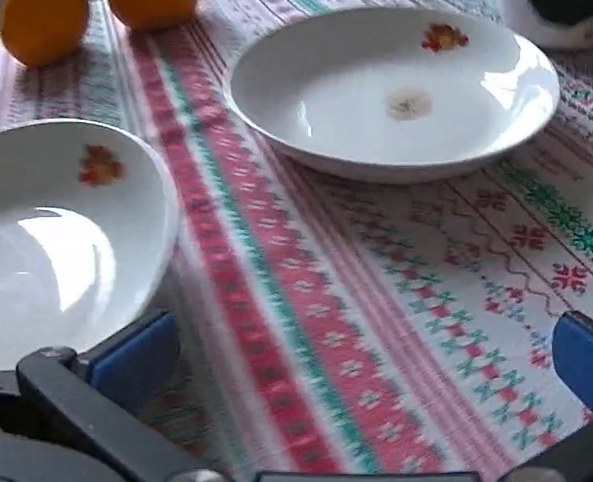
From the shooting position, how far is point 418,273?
0.231 meters

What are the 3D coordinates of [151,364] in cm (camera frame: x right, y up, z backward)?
(-3.2, -2.7, -12.3)

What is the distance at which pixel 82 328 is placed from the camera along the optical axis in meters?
0.219

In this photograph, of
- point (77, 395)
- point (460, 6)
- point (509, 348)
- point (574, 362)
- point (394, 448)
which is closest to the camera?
point (77, 395)

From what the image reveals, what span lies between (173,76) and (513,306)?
0.273 metres

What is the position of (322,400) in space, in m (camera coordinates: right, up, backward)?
(0.008, -0.055, -0.194)

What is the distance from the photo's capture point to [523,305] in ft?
0.694

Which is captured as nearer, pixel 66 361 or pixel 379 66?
pixel 66 361

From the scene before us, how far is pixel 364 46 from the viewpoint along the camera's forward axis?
355 millimetres

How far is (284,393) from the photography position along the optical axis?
19.7 centimetres

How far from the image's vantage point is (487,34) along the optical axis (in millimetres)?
331

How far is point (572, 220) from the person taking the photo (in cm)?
24.1

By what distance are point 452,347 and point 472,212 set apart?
0.078m

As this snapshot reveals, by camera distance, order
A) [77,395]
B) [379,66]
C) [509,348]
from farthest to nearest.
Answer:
1. [379,66]
2. [509,348]
3. [77,395]

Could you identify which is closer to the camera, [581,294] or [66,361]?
[66,361]

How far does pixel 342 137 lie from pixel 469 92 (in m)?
0.083

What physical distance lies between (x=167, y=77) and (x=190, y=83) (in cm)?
2.4

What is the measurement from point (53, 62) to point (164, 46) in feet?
0.314

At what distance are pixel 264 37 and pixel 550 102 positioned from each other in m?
0.173

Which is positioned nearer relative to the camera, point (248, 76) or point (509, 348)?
point (509, 348)

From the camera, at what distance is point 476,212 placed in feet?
0.829

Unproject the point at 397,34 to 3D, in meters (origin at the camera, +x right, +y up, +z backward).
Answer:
(0.065, 0.135, -0.356)

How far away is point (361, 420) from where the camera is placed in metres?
0.186
